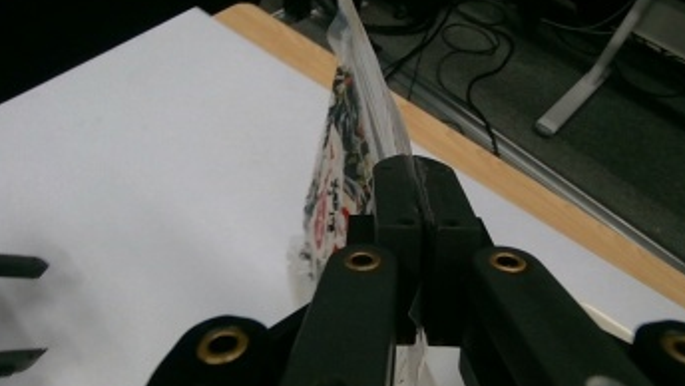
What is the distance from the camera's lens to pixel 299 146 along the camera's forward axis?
0.503 meters

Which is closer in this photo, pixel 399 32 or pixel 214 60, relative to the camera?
pixel 214 60

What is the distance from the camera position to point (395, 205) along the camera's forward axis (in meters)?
0.089

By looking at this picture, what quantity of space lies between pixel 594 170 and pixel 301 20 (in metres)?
1.173

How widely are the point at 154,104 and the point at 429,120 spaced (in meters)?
0.340

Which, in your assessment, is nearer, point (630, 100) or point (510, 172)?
point (510, 172)

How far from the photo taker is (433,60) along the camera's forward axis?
1562 millimetres

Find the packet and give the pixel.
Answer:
[349, 142]

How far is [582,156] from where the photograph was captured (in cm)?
133.1

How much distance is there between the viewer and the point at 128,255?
16.62 inches

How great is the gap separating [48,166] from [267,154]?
0.748 ft

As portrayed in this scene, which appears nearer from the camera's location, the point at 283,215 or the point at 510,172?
the point at 283,215

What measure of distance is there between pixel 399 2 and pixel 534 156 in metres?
0.828

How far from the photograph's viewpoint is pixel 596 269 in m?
0.427

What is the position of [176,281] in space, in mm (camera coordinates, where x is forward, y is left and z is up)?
(410, 152, -81)

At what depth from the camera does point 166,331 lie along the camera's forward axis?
1.265ft

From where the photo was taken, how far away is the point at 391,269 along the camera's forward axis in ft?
0.235

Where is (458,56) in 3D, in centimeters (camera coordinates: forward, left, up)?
(158.4, -44.0, 51.4)
